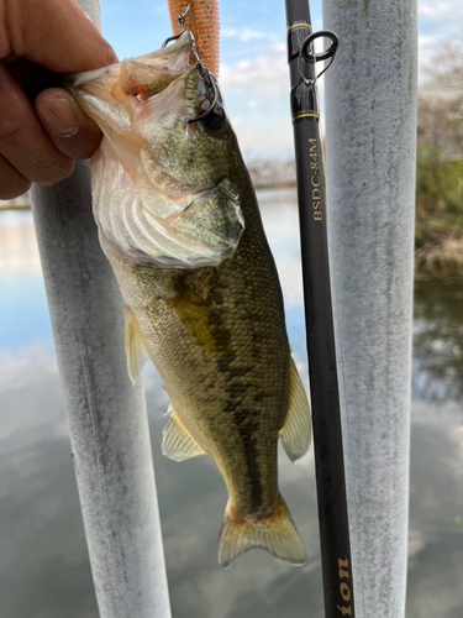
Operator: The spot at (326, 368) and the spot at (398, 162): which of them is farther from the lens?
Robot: spot at (398, 162)
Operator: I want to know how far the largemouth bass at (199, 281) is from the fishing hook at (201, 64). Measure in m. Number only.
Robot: 0.101
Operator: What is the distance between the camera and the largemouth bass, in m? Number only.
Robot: 0.268
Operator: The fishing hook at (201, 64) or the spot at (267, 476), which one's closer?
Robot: fishing hook at (201, 64)
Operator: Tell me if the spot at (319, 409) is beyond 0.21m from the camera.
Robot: Yes
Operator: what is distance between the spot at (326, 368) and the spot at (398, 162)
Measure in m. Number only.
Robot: 0.138
